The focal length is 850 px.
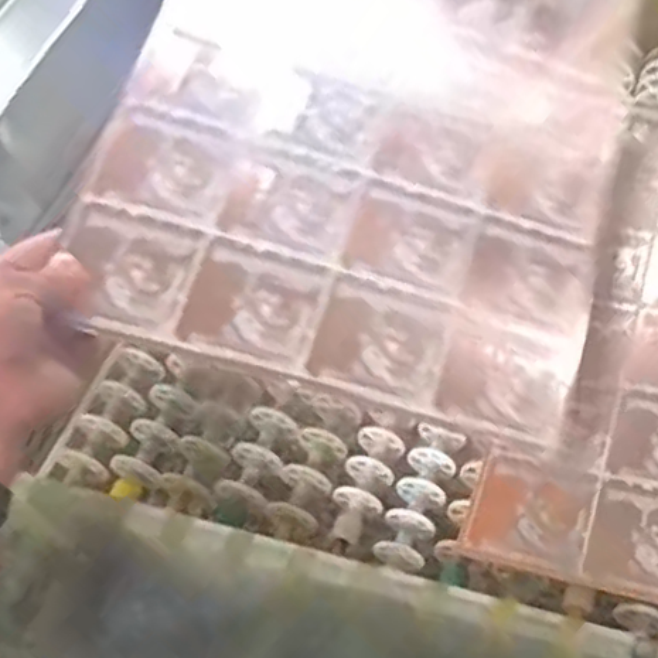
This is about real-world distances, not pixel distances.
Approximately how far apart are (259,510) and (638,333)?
13.01 inches

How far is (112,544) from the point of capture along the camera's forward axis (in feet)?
1.872

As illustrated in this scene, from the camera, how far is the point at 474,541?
1.922 feet

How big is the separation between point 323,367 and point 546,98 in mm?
291

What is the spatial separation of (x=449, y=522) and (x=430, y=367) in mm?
137

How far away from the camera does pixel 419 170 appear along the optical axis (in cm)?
64.1

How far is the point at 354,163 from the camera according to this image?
63.7 cm

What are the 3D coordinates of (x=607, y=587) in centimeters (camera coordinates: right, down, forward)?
(19.3, 17.7, 54.7)

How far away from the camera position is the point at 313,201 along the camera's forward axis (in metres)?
0.614

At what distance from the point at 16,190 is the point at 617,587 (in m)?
0.536

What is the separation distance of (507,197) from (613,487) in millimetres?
223

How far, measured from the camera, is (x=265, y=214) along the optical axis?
60.4cm

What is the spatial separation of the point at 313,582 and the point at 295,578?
13 millimetres

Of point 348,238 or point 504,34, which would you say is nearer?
point 348,238

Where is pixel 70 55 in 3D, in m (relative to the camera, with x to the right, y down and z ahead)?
(-0.186, -0.192, 0.713)

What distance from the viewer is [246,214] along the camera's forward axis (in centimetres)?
60.3

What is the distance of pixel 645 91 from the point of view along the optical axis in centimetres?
85.7

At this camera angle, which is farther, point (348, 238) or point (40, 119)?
point (40, 119)

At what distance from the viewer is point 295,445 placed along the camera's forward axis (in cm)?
67.5

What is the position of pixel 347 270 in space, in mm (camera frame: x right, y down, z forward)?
(15, -34, 587)
